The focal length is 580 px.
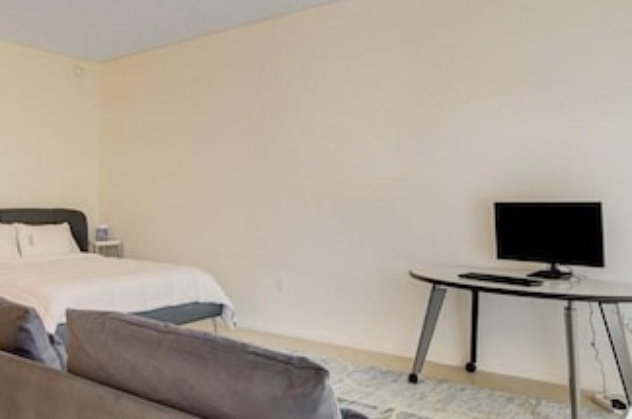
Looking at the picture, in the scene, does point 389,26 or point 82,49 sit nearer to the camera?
point 389,26

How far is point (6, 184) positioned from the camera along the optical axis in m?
5.35

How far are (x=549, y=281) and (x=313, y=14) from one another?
2.75 meters

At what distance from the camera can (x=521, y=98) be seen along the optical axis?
4127mm

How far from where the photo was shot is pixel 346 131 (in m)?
4.77

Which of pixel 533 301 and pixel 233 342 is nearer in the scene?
pixel 233 342

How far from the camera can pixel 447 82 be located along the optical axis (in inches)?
172

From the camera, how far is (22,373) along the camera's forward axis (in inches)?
60.8

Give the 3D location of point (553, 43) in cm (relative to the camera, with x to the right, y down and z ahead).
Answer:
(144, -105, 403)

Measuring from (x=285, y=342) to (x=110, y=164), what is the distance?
2971 millimetres

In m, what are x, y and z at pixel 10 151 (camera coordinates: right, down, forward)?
(-3.07, -0.59, 5.38)

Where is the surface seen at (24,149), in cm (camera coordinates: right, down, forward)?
(-299, -62, 551)

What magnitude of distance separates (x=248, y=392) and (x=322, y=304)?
367 centimetres

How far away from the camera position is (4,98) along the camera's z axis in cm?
531

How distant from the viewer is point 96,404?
1360 millimetres

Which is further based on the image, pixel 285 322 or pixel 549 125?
pixel 285 322

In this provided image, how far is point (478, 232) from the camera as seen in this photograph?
427cm

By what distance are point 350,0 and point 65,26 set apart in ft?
8.27

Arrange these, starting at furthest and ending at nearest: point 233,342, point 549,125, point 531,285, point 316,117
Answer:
point 316,117 → point 549,125 → point 531,285 → point 233,342

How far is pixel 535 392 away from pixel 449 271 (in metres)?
0.85

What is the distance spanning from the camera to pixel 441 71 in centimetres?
438

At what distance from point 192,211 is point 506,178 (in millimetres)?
2869

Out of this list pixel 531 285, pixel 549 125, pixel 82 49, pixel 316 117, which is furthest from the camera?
pixel 82 49
